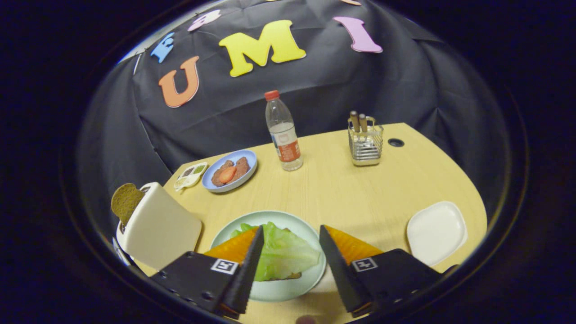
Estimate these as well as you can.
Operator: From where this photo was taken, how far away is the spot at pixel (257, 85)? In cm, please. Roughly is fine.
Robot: The spot at pixel (257, 85) appears at a camera distance of 56 cm.
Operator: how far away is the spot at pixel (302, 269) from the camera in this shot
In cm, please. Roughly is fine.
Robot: Relative to the camera, the spot at pixel (302, 269) sits at a depth of 16 cm.
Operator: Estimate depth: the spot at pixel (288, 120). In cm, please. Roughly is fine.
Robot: The spot at pixel (288, 120) lies at roughly 33 cm from the camera.
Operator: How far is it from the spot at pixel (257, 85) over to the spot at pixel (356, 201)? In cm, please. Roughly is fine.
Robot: In the real scene, the spot at pixel (257, 85) and the spot at pixel (356, 201) are separated by 66 cm, point to point.
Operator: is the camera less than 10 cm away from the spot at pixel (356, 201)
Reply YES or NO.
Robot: NO
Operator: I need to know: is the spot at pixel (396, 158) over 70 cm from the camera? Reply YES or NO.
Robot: NO
